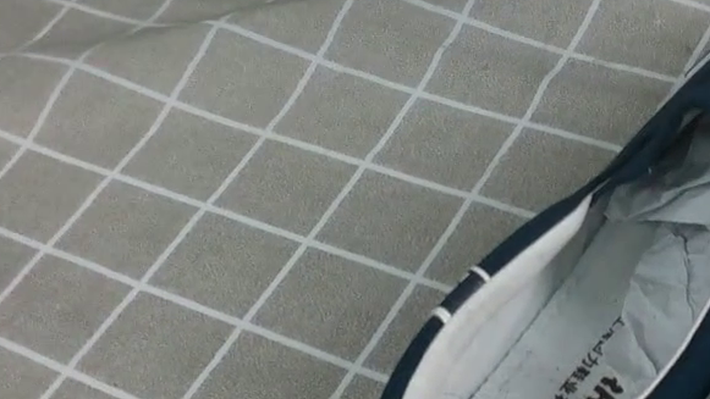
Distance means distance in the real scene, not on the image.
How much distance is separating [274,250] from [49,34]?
0.680 ft

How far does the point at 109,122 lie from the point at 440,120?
14.9 centimetres

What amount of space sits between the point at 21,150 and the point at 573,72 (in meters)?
0.24

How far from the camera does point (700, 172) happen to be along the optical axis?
305mm

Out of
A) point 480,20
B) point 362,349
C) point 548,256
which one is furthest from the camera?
point 480,20

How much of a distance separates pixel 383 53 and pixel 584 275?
6.90 inches

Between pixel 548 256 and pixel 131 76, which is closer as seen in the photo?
pixel 548 256

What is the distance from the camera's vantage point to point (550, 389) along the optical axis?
12.59 inches

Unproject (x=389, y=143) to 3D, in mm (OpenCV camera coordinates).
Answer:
(14, -22, 447)

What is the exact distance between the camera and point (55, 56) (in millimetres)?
545

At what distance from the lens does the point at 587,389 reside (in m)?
0.32

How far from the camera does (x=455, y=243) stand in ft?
1.32

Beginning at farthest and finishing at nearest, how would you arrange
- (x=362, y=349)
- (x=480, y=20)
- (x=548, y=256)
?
1. (x=480, y=20)
2. (x=362, y=349)
3. (x=548, y=256)

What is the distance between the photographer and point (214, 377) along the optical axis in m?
0.40

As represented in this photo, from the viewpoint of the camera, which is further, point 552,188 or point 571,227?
point 552,188

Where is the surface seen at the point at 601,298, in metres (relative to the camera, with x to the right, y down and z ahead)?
(0.075, 0.030, 0.334)

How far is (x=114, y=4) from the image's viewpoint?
22.54 inches

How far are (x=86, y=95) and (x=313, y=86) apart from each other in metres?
0.11

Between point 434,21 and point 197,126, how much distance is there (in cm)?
10.9

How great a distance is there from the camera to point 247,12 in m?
0.52

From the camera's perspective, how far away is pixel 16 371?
42.7 centimetres

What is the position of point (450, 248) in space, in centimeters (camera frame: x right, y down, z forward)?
(3.4, 1.7, 40.0)

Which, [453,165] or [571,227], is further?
[453,165]
